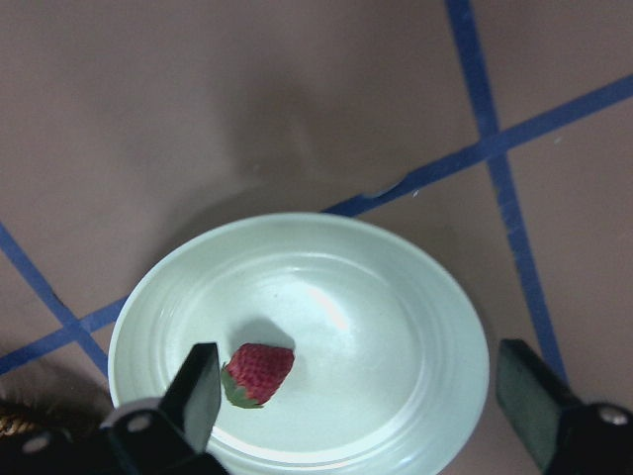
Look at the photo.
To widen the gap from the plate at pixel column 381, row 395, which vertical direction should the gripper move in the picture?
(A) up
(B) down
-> A
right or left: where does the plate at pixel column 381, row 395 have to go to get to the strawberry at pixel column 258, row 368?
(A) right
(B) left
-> B
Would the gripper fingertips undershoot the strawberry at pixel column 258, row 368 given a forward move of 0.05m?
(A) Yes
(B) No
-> A
